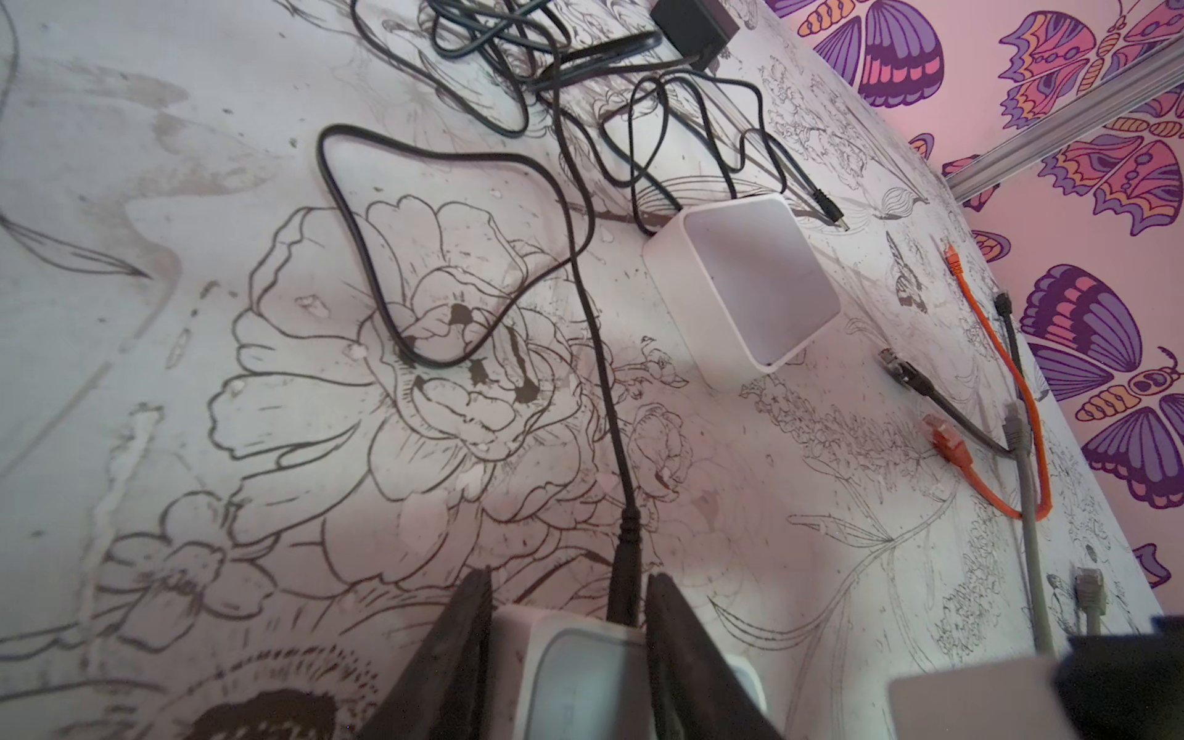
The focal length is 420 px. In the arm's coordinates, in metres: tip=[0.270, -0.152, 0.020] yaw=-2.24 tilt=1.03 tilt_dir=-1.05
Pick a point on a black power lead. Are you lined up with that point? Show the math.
Black power lead: pixel (601, 361)
Spot straight below the gripper: (536, 600)
Gap right in the image ≈ 0.024 m
Gap up in the image ≈ 0.068 m
Image right, in the arm's axes = (cos(yaw), sin(yaw)) = (cos(-2.24), sin(-2.24)) = (-0.620, -0.784)
Image up, in the arm's axes = (-sin(yaw), cos(yaw)) = (0.784, -0.620)
Move = gap right * image right + gap up * image up = 0.024 * (-0.620, -0.784) + 0.068 * (0.784, -0.620) = (0.038, -0.061) m
Goal = tip + move = (0.270, -0.152) + (0.038, -0.061) = (0.308, -0.213) m
Distance to move = sqrt(0.038^2 + (-0.061)^2) = 0.072 m
Lined up (within 0.02 m)? 0.072 >= 0.02, so no
